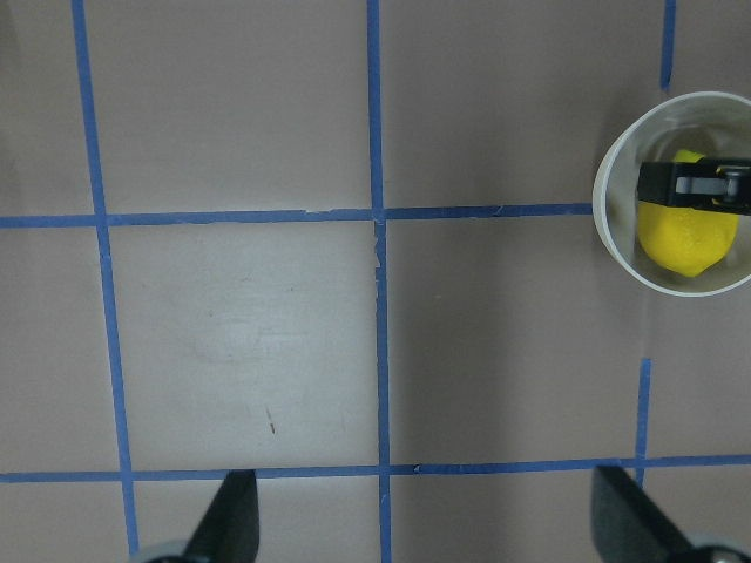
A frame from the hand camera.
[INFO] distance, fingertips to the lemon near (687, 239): 362 millimetres
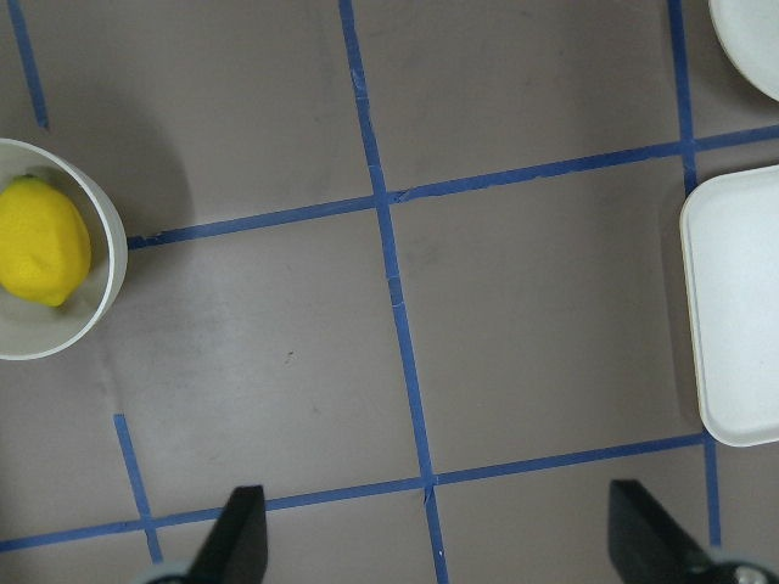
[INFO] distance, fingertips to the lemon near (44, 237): 357 millimetres
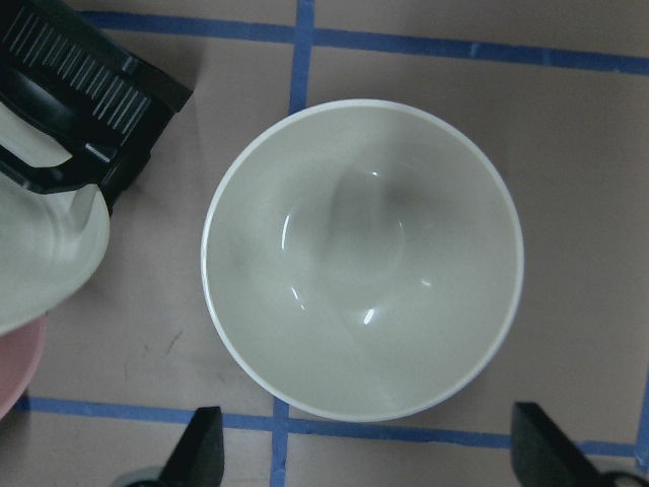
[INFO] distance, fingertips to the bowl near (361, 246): 143 millimetres
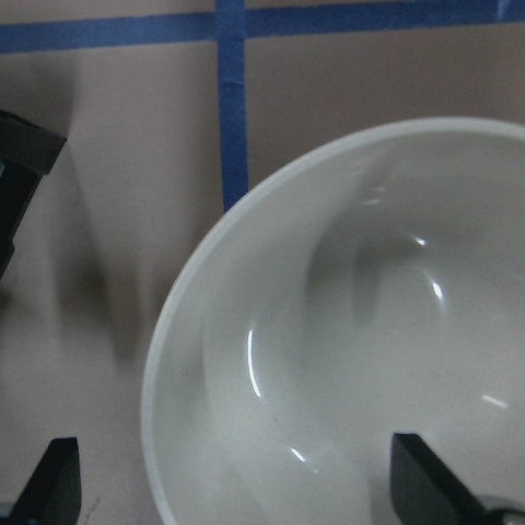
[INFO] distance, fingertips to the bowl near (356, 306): 75 millimetres
